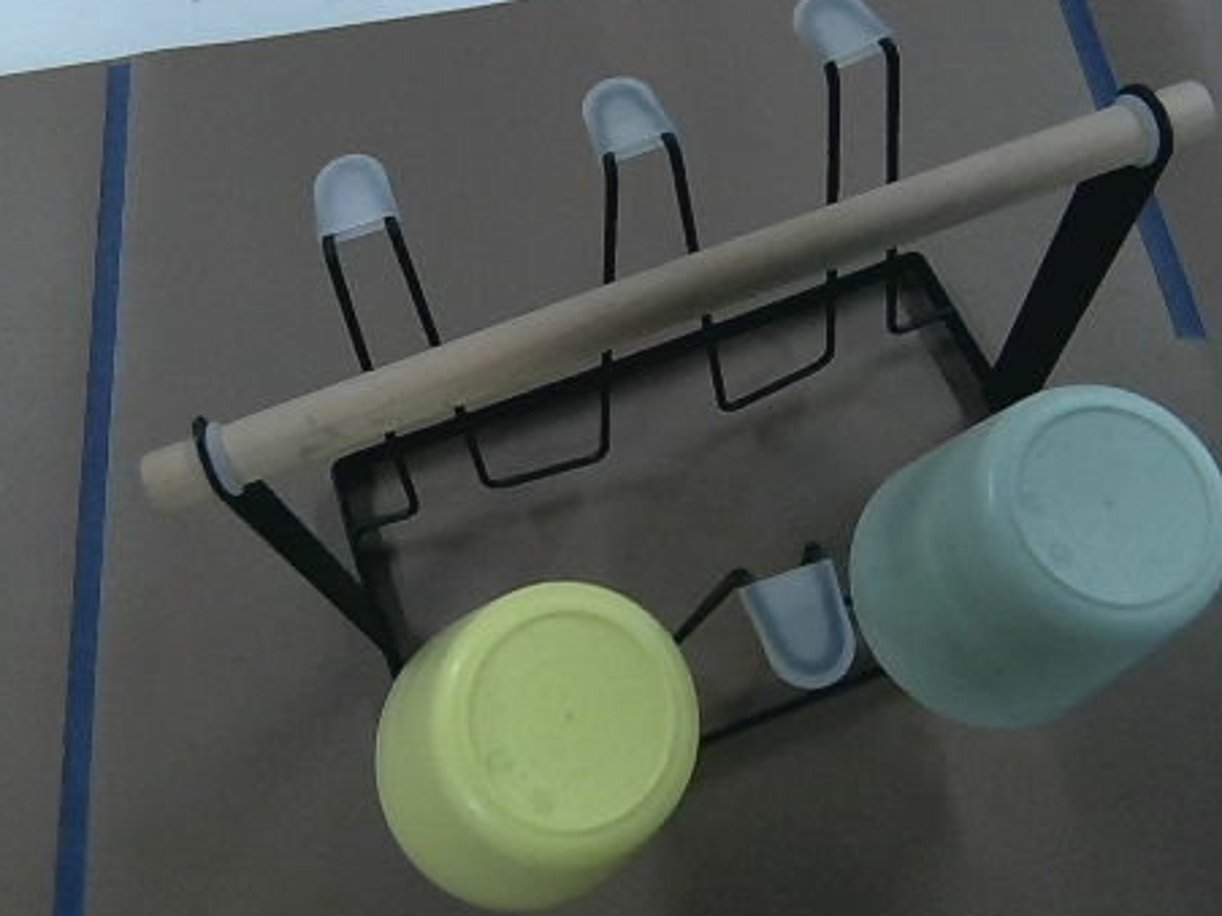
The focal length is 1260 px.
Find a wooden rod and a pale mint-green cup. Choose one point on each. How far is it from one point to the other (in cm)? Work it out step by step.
Wooden rod: at (562, 337), depth: about 27.8 cm
Pale mint-green cup: at (1055, 540), depth: about 27.5 cm
Offset in the image plane: about 11.6 cm
Depth offset = 27.8 - 27.5 = 0.3 cm
Straight-line distance = sqrt(offset in the image plane^2 + depth offset^2) = sqrt(11.6^2 + 0.3^2) = 11.6 cm
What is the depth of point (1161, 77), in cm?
50.1
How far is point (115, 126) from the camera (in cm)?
53.2
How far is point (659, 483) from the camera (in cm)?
44.4
